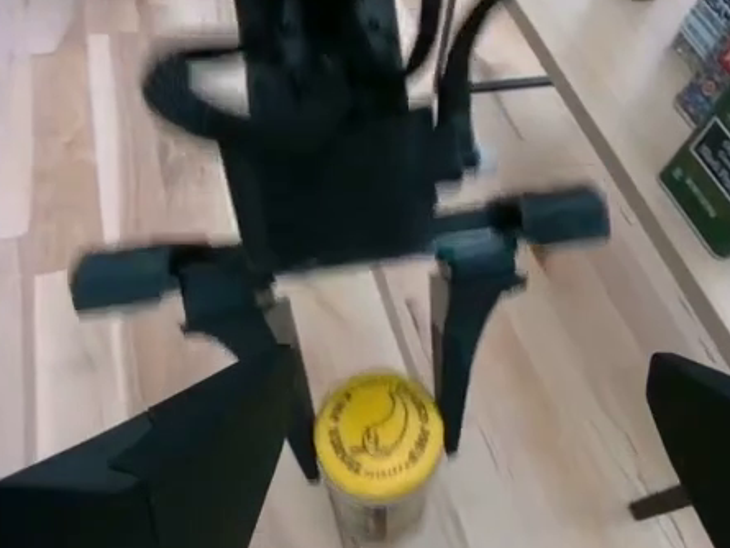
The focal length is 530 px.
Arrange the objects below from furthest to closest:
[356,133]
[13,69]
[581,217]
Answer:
[13,69], [581,217], [356,133]

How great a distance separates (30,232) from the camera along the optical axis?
40.3 cm

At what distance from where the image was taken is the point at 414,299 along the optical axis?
0.394m

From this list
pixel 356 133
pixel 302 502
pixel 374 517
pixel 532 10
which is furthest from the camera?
pixel 532 10

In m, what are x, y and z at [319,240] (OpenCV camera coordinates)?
(-0.012, -0.009, 0.141)

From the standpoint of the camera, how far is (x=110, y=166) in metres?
0.438

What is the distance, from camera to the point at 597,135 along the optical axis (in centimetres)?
29.2

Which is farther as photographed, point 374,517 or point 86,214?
point 86,214

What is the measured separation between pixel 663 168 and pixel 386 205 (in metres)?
0.218

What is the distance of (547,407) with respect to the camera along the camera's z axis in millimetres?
356

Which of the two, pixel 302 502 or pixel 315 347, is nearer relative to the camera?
pixel 302 502

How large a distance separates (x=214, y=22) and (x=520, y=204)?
46.7cm

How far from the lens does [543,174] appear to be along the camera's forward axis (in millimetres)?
468

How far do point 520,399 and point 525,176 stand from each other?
0.684 feet

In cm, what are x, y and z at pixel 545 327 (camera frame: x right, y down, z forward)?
(13.6, 4.0, 38.8)

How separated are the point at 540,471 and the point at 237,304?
0.814 ft

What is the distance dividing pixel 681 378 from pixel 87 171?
44.8 centimetres

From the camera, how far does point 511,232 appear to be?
186 mm

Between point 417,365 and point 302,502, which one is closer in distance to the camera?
point 302,502

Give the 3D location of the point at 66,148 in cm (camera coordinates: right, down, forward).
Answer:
(-23.3, -9.9, 44.5)

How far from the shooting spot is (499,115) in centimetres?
50.3

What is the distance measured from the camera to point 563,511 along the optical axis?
32.2cm

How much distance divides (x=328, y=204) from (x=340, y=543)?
0.245m
